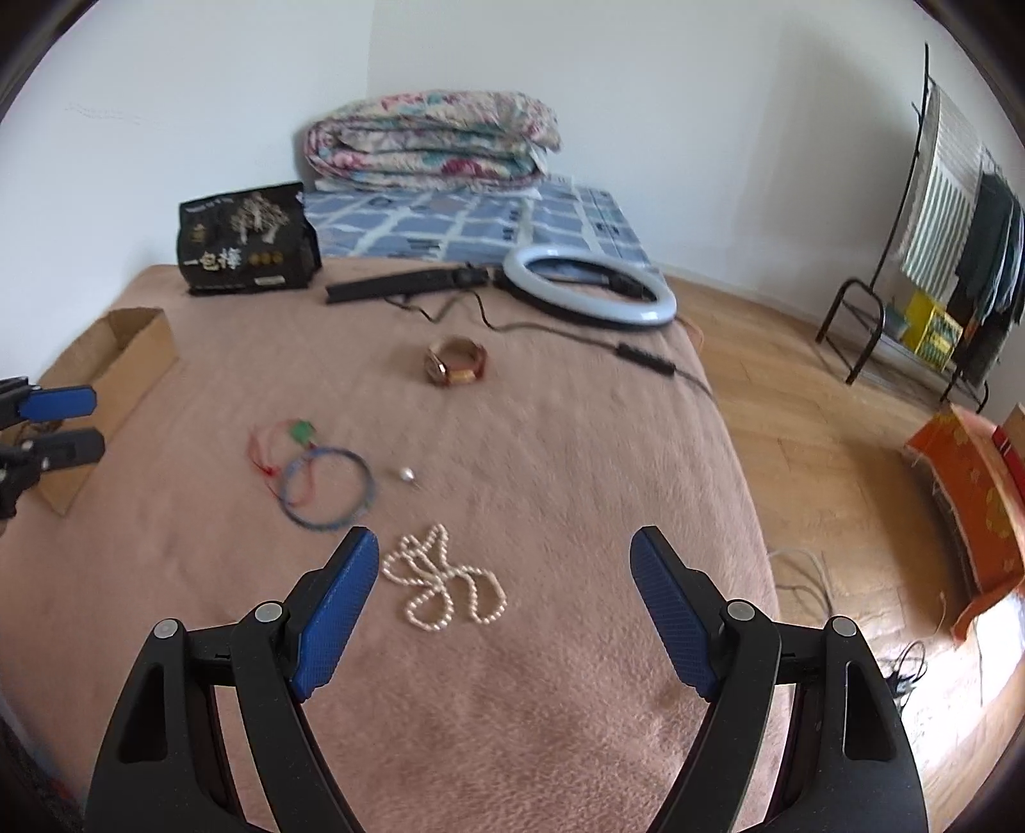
the brown-strapped watch near [453, 359] span across:
5.6 centimeters
